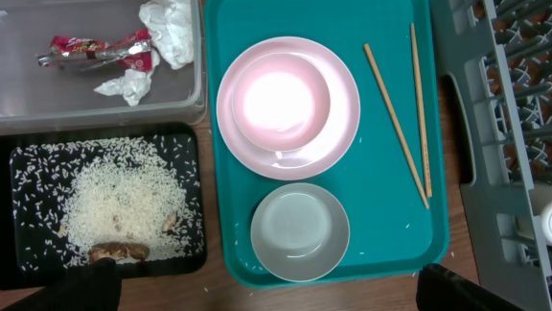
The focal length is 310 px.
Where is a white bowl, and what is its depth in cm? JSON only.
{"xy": [300, 229], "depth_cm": 42.1}
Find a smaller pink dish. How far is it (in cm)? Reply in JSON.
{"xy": [281, 101], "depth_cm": 38.9}
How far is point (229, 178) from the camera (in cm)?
41.9
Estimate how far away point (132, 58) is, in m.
0.386
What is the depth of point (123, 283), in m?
0.414
